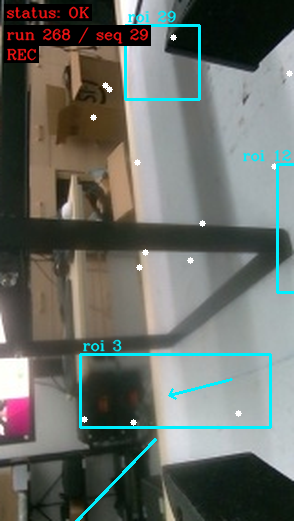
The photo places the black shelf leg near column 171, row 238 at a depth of 19.5 cm.
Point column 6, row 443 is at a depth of 144.4 cm.
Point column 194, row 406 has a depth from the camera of 33.2 cm.
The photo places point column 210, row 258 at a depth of 31.1 cm.
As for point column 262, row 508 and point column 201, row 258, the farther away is point column 201, row 258.
